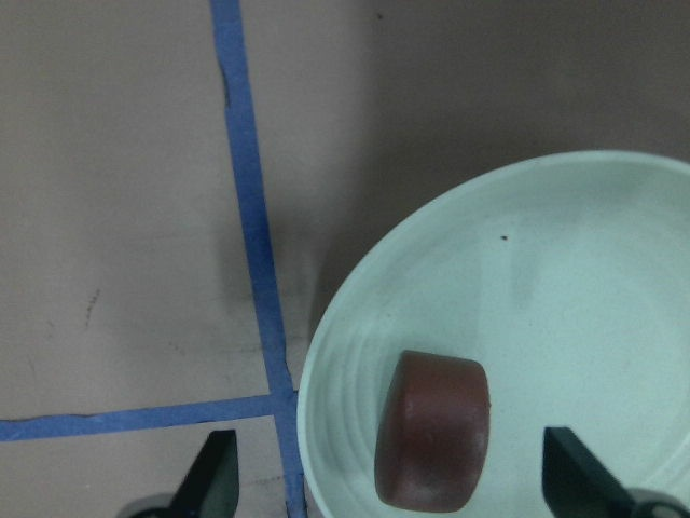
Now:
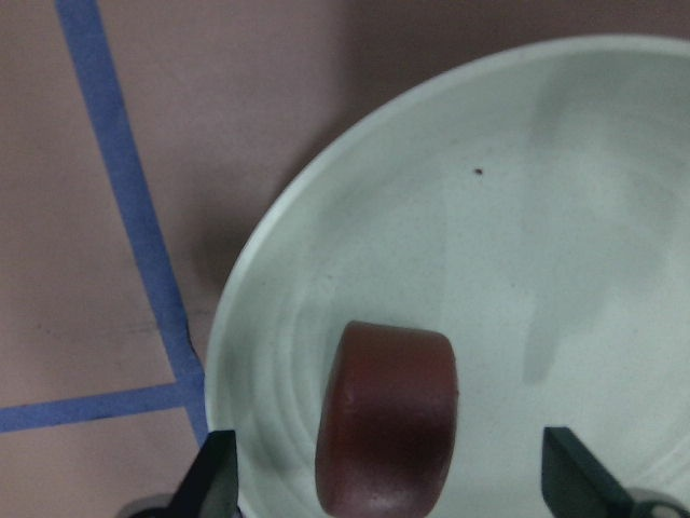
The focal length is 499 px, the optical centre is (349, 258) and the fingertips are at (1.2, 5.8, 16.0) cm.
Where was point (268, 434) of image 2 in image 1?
[335, 441]
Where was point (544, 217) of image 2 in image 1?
[554, 273]
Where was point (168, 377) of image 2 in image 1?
[264, 389]
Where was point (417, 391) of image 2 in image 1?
[457, 408]
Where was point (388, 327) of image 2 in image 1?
[433, 356]
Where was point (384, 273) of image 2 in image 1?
[430, 313]
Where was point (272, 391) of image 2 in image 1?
[340, 406]
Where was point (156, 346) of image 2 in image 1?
[259, 364]
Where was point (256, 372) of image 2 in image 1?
[329, 390]
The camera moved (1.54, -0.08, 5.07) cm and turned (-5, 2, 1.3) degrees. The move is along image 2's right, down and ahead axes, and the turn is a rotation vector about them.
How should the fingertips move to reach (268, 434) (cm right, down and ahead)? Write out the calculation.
In image 1: (335, 441)
Lens distortion: small
With the camera's turn undone = (335, 441) rotated by (5, -2, -1.3) degrees = (322, 394)
Parallax in x = 322 - 268 = 54 px
Pixels from centre = 322 - 349 = -27 px
Depth = (focal length * move right - pixels from centre * move ahead) / parallax = (499 * 1.54 - (-27) * 5.07) / 54 = (768.46 - (-136.89)) / 54 = 905.35 / 54 = 16.8 cm
Right of the camera = (x - centre x) * depth / focal length = (268 - 349) * 16.8 / 499 = -2.7 cm
Down from the camera = (y - centre y) * depth / focal length = (434 - 258) * 16.8 / 499 = 5.9 cm
Offset = (right, down, depth) - fingertips = (-2.7, 5.9, 16.8) - (1.2, 5.8, 16.0) = (-3.9, 0.1, 0.8) cm
Between the fingers? maybe
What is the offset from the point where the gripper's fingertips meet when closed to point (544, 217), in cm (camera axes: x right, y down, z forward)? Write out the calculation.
In image 1: (554, 273)
Lens distortion: small, but the shift is too small to rely on once the turn is undone
Estimated depth ≈ 14.8 cm
Right of the camera = (x - centre x) * depth / focal length = (544 - 349) * 14.8 / 499 = 5.8 cm
Down from the camera = (y - centre y) * depth / focal length = (217 - 258) * 14.8 / 499 = -1.2 cm
Offset = (right, down, depth) - fingertips = (5.8, -1.2, 14.8) - (1.2, 5.8, 16.0) = (4.6, -7.0, -1.2) cm
Between the fingers? no
